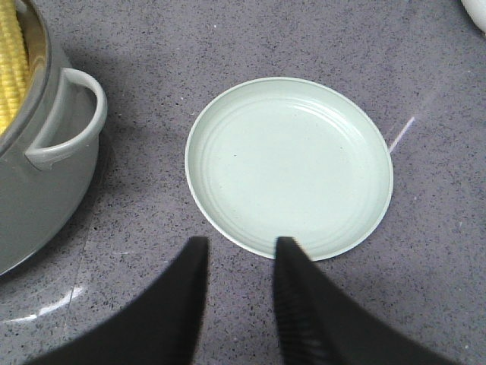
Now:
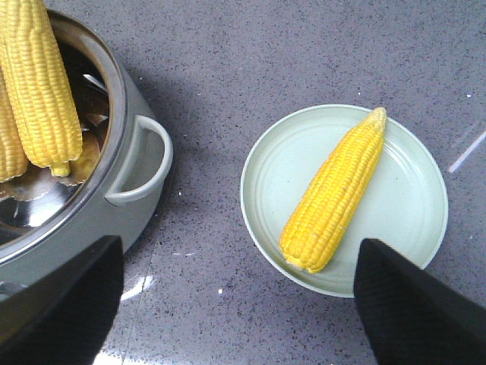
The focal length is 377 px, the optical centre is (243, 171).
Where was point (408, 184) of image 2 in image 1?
[352, 151]
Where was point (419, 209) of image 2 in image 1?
[365, 173]
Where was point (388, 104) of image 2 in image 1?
[326, 81]
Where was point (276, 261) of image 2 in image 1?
[227, 233]
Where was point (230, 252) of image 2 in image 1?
[177, 231]
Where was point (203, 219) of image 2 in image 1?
[145, 199]
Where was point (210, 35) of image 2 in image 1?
[144, 17]
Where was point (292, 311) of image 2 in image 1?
[248, 286]
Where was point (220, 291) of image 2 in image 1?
hidden
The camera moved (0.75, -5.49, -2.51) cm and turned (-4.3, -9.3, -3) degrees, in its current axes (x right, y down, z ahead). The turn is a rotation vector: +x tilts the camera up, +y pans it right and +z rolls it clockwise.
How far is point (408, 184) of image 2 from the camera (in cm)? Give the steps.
Same point in image 1: (352, 151)
Lens distortion: small
With the camera's turn undone = (352, 151) rotated by (4.3, 9.3, 3) degrees = (425, 128)
Shift in y = 128 - 184 = -56 px
Pixels from centre = 128 - 171 = -43 px
Depth = (focal length * move down - pixels from centre * move ahead) / shift = (377 * (-5.49) - (-43) * (-2.51)) / (-56) = (-2069.73 - 107.93) / (-56) = -2177.66 / (-56) = 38.9 cm
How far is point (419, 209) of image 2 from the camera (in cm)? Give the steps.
Same point in image 1: (365, 173)
Lens distortion: small
With the camera's turn undone = (365, 173) rotated by (4.3, 9.3, 3) degrees = (438, 152)
Shift in y = 152 - 209 = -57 px
Pixels from centre = 152 - 171 = -19 px
Depth = (focal length * move down - pixels from centre * move ahead) / shift = (377 * (-5.49) - (-19) * (-2.51)) / (-57) = (-2069.73 - 47.69) / (-57) = -2117.42 / (-57) = 37.1 cm
